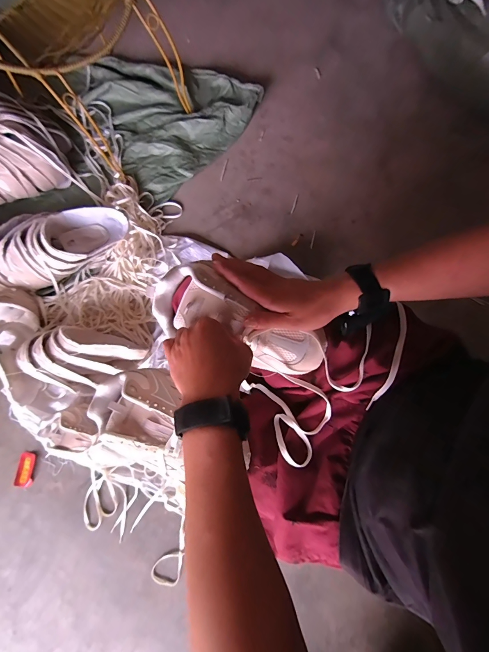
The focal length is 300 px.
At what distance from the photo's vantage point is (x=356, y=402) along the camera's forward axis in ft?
1.443

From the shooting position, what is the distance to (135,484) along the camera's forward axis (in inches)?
33.44

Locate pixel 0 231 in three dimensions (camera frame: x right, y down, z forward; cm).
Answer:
(-72.1, -28.0, 89.8)

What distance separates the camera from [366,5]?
115.6cm

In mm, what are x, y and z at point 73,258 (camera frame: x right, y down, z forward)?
(-489, -191, 867)

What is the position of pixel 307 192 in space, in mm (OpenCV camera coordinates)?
(209, -440, 1001)

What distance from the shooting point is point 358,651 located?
2.475ft

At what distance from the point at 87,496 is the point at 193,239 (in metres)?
0.812

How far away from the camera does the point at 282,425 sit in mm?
446

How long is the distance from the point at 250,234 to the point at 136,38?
794 mm

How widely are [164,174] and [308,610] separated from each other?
1331 mm

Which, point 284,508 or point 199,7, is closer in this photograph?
point 284,508

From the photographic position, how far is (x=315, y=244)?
97.0 cm

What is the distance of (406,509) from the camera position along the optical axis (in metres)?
0.310

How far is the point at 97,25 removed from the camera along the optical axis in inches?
30.08

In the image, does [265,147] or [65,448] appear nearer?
[65,448]

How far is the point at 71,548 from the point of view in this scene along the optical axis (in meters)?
0.825

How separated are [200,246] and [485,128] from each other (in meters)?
0.997

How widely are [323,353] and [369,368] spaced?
7.0 centimetres

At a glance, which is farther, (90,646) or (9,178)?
(9,178)

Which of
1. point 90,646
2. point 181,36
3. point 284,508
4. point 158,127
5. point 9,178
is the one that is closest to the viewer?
point 284,508

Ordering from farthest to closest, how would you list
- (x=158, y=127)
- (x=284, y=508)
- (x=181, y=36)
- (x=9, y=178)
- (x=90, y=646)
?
(x=181, y=36) > (x=158, y=127) > (x=9, y=178) > (x=90, y=646) > (x=284, y=508)

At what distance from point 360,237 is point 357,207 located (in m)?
0.111
